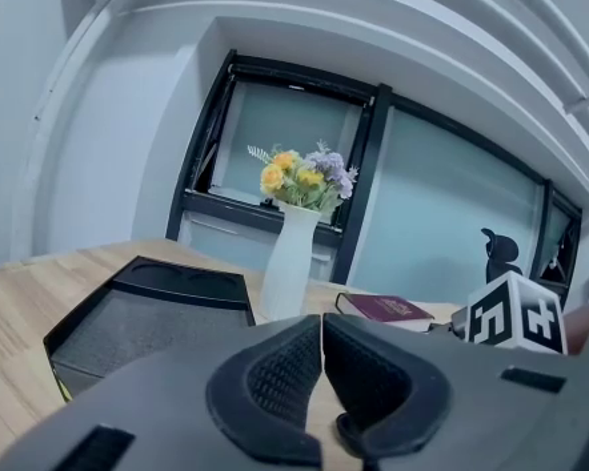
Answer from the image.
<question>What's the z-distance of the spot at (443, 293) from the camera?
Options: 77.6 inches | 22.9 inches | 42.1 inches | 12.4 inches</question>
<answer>42.1 inches</answer>
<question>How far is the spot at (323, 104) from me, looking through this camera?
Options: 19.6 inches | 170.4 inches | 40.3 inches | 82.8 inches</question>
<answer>40.3 inches</answer>
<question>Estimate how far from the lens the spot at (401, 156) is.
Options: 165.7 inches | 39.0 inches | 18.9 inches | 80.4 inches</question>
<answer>39.0 inches</answer>
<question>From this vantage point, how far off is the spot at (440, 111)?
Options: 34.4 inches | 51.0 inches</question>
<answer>34.4 inches</answer>
